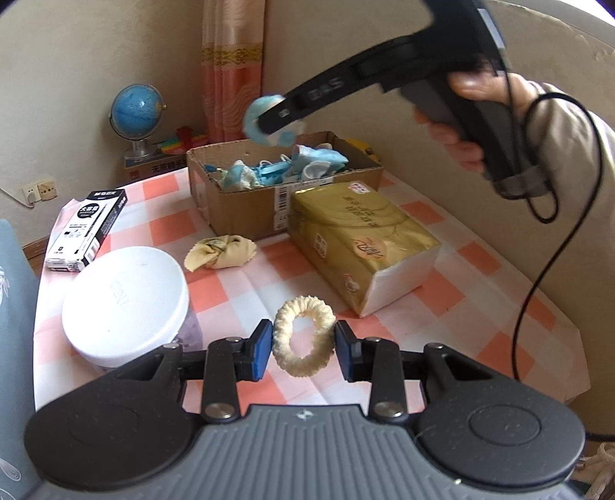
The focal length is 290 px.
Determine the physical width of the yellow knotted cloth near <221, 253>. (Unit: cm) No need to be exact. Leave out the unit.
3
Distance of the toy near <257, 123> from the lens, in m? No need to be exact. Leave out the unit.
0.17
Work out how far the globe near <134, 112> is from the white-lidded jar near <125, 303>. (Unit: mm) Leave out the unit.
930
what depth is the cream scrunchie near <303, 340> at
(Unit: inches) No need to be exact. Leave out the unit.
9
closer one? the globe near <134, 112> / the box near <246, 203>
box
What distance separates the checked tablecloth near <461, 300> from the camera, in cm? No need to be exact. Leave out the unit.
28
